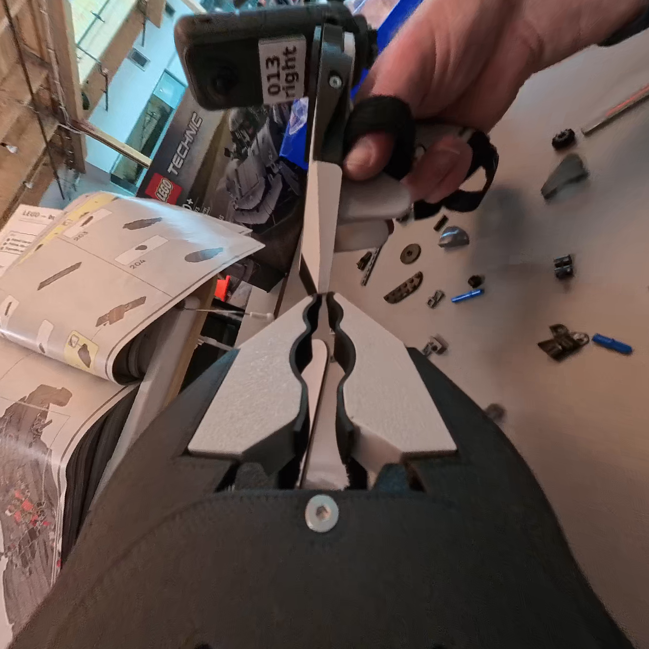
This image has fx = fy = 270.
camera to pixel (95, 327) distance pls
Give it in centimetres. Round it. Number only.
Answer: 23
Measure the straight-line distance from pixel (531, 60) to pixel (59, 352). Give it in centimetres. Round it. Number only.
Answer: 40
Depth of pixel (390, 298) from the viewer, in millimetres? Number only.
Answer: 293
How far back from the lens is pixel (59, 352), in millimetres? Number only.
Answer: 238
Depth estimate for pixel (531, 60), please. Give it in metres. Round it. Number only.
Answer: 0.15
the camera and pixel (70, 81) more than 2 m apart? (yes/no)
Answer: yes
